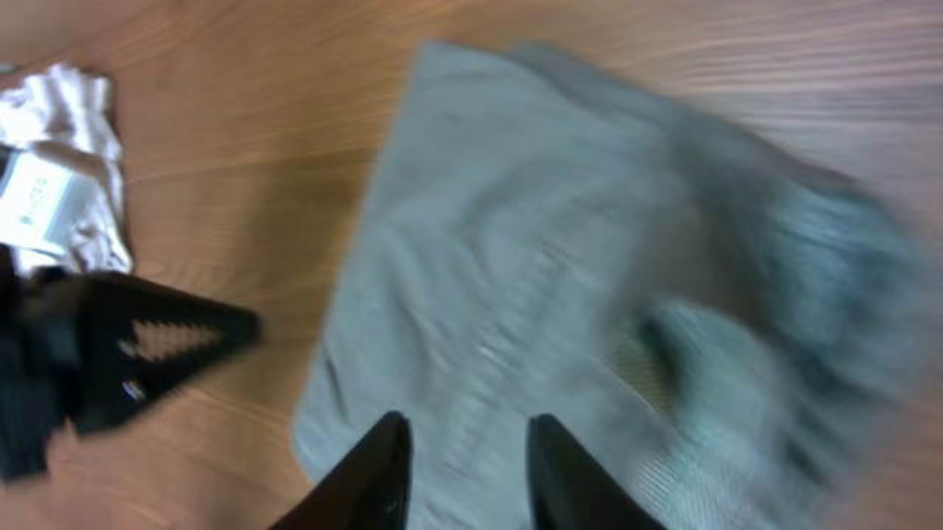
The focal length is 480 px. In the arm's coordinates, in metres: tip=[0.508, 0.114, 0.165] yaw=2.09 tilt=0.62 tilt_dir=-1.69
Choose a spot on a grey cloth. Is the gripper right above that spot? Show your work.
Grey cloth: at (621, 274)
Spot straight below the gripper: (638, 311)
Error right in the picture ≈ -0.009 m
Error up in the picture ≈ 0.018 m
Picture right, in the arm's axes = (cos(yaw), sin(yaw)) = (cos(2.09), sin(2.09)) = (-0.496, 0.868)
Picture up, in the arm's axes = (-sin(yaw), cos(yaw)) = (-0.868, -0.496)
Move = error right × picture right + error up × picture up = -0.009 × (-0.496, 0.868) + 0.018 × (-0.868, -0.496) = (-0.011, -0.017) m
New position = tip + move = (0.508, 0.114) + (-0.011, -0.017) = (0.497, 0.097) m
Length of the move = √((-0.011)² + (-0.017)²) = 0.02025 m
Lined up (within 0.02 m)? 0.02025 ≥ 0.02, so no
